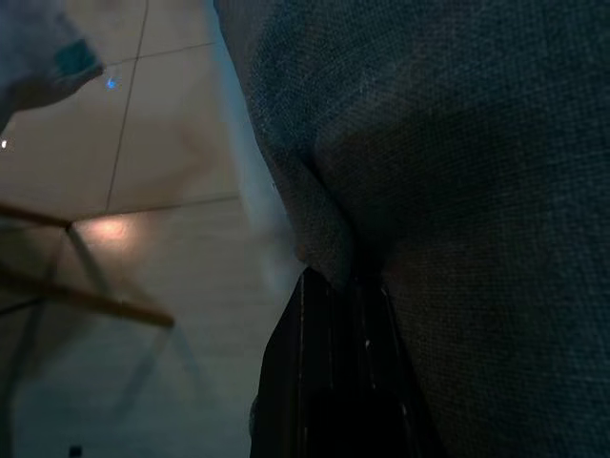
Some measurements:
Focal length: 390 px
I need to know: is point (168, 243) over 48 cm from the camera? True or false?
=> true
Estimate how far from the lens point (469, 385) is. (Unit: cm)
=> about 6.5 cm
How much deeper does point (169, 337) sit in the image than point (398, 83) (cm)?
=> about 63.8 cm
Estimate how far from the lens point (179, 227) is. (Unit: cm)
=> about 80.3 cm
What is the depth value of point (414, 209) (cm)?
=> about 7.0 cm
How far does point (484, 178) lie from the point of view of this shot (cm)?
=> about 6.1 cm
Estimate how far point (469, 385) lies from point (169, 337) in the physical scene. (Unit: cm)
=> about 71.8 cm
